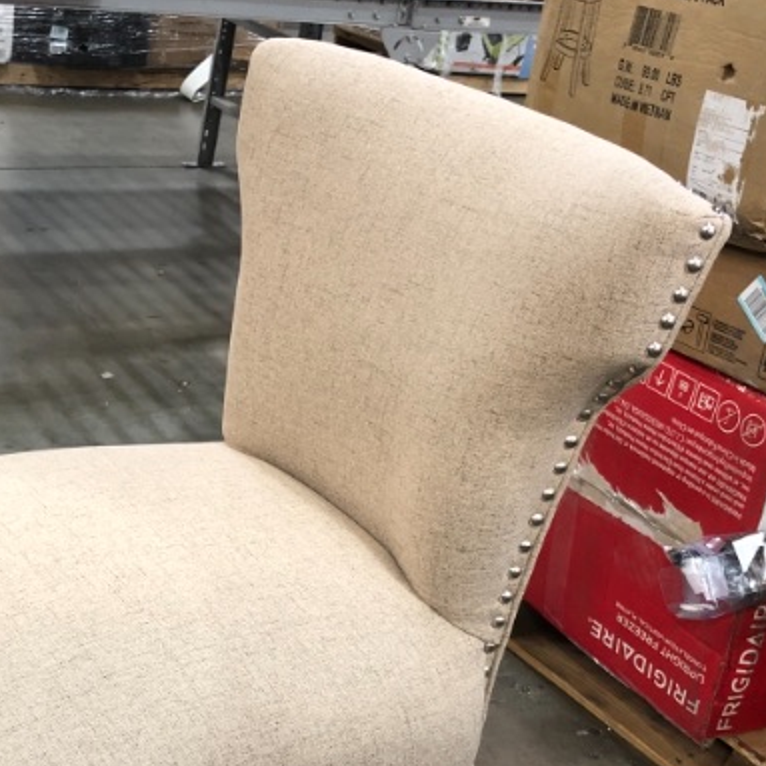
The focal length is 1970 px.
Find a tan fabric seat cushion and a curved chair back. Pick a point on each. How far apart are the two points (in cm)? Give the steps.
Tan fabric seat cushion: pixel (125, 691), depth ≈ 141.2 cm
Curved chair back: pixel (441, 305), depth ≈ 153.9 cm
Difference across the image ≈ 38.0 cm
Depth difference = 153.9 − 141.2 = 12.7 cm
Straight-line distance = √(difference across the image² + depth difference²) = √(38.0² + 12.7²) = 40.1 cm
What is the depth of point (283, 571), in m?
1.565
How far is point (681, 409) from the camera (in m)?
2.392
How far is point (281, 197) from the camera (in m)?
1.694
